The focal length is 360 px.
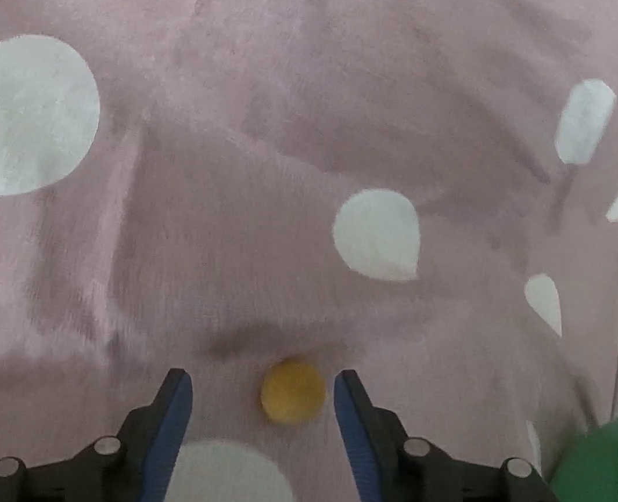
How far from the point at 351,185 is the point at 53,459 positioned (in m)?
0.200

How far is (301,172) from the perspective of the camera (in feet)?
0.611

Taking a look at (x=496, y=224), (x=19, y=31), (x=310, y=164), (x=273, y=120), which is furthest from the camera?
(x=496, y=224)

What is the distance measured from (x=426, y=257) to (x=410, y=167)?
0.067 meters

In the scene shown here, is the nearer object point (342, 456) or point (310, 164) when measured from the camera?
point (342, 456)

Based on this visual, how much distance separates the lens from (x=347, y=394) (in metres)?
0.099

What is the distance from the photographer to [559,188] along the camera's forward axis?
232 millimetres

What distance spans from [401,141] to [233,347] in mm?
133

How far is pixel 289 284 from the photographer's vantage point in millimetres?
154

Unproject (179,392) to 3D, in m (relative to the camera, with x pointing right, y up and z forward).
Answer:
(-0.038, -0.042, 0.095)

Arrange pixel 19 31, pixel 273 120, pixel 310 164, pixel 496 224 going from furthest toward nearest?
pixel 496 224 > pixel 310 164 > pixel 273 120 > pixel 19 31

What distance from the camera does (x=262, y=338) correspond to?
136mm

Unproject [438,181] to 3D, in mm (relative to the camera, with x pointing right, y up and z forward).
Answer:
(80, 44, 208)

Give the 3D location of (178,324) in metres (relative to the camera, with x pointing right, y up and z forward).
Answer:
(-0.046, -0.026, 0.119)

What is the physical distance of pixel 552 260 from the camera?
292 mm

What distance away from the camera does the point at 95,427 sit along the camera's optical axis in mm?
108

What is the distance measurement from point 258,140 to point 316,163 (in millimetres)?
34

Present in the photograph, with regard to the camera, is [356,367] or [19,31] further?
[356,367]

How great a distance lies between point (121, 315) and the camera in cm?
10.9

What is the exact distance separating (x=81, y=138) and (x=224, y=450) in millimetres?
142

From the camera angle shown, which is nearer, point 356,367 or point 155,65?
point 155,65

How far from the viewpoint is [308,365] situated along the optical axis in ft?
0.467
